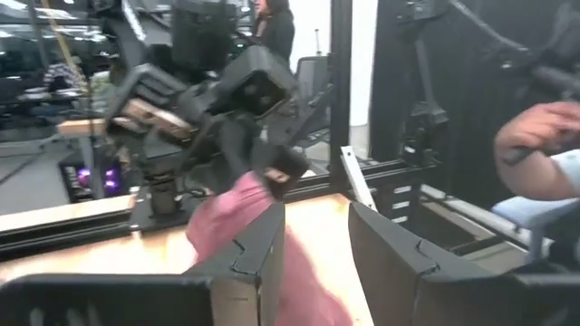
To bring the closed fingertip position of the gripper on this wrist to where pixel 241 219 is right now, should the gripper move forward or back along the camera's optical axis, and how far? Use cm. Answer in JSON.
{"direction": "forward", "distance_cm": 7.7}

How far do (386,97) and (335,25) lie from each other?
8.334 ft

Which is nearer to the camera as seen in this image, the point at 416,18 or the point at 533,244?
the point at 416,18

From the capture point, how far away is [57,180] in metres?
2.917

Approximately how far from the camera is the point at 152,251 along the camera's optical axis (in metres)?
0.479

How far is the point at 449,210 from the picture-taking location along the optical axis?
230.7 centimetres

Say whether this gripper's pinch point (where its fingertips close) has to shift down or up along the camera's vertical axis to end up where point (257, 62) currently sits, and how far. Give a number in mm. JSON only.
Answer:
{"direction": "up", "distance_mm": 100}

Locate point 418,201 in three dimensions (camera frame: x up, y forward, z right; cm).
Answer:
(-9.2, 75.2, 32.4)

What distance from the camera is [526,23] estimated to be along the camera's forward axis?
64.22 inches

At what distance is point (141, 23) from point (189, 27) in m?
0.050

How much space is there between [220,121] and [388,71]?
285.7 centimetres

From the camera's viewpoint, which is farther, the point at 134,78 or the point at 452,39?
the point at 452,39

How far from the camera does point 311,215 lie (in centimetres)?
57.3

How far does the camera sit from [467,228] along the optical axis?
80.89 inches

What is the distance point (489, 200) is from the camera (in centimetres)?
210.9

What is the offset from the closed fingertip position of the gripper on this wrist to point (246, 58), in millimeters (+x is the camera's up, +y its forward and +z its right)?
(105, 125, -47)

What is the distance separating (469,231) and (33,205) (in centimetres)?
342.4

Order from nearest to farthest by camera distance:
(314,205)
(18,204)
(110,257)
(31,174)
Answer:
(110,257) < (314,205) < (18,204) < (31,174)

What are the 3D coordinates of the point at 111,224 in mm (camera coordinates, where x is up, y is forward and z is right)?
(-109, 542, -335)

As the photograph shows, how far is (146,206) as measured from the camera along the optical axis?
22.26 inches

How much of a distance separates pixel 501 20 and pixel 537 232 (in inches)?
59.88

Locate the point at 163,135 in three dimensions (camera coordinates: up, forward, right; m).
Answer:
(0.023, 0.221, -0.097)

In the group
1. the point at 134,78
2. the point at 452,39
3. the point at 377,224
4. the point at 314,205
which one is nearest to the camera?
the point at 377,224

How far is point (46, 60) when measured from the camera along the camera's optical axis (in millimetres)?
3504

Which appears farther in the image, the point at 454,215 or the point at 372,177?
the point at 454,215

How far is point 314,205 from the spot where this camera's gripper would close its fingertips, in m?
0.508

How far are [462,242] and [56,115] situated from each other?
15.275 feet
